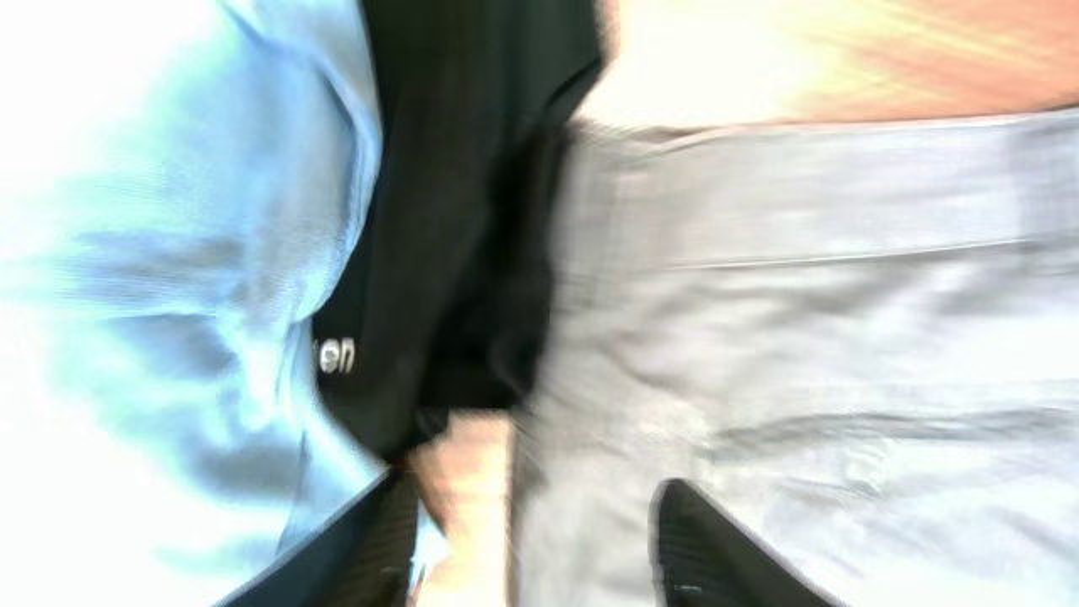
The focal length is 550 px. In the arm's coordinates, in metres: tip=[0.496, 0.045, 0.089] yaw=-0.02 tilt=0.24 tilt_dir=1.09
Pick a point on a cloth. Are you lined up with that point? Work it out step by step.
Cloth: at (815, 339)
Where the gripper would land: (509, 345)
Error right in the picture ≈ 0.110 m
Error up in the picture ≈ -0.003 m
Picture right, in the arm's axes = (cos(yaw), sin(yaw)) = (cos(-0.02), sin(-0.02)) = (1.000, -0.020)
Picture up, in the arm's axes = (-sin(yaw), cos(yaw)) = (0.020, 1.000)
Move = error right * picture right + error up * picture up = 0.110 * (1.000, -0.020) + (-0.003) * (0.020, 1.000) = (0.110, -0.005) m
Goal = tip + move = (0.496, 0.045) + (0.110, -0.005) = (0.606, 0.040) m
Length of the move = sqrt(0.110^2 + (-0.005)^2) = 0.110 m
Lined up (within 0.02 m)? 0.110 >= 0.02, so no
